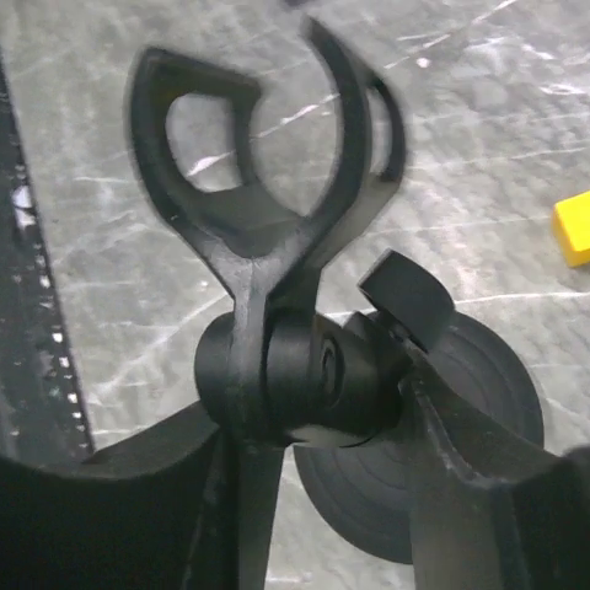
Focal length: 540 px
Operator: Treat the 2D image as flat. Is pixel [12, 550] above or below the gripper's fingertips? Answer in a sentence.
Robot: Pixel [12, 550] appears below the gripper's fingertips in the 2D image.
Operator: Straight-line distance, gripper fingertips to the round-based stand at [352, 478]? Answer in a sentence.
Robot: It's 11.7 centimetres.
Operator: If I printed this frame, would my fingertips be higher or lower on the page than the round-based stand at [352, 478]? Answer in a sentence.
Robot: The fingertips are higher in the frame.
